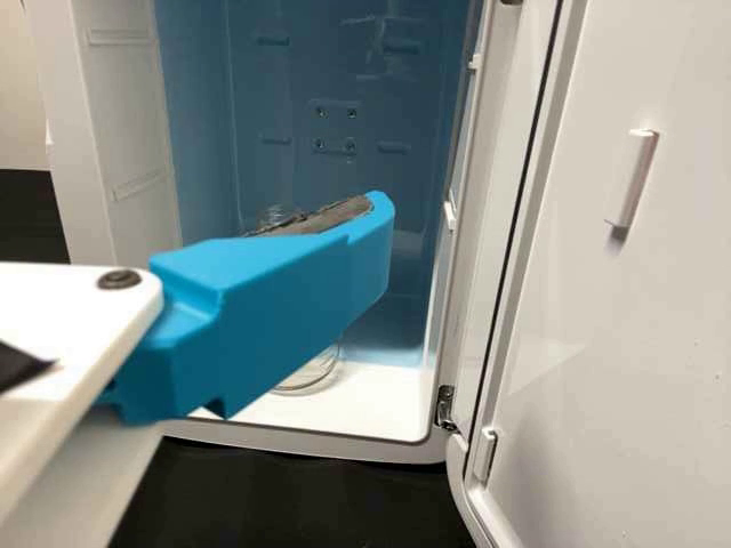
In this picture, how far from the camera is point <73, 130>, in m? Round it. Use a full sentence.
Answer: The distance from the camera to point <73, 130> is 0.28 m.
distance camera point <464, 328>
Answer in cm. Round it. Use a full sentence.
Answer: Seen from the camera, point <464, 328> lies at a depth of 30 cm.
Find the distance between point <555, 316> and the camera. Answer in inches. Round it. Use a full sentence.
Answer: The z-distance from the camera to point <555, 316> is 9 in.
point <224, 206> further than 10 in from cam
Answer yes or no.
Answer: yes
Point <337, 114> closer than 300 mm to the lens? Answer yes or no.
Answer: no
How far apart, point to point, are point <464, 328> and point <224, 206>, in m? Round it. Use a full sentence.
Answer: The distance from point <464, 328> to point <224, 206> is 0.28 m.
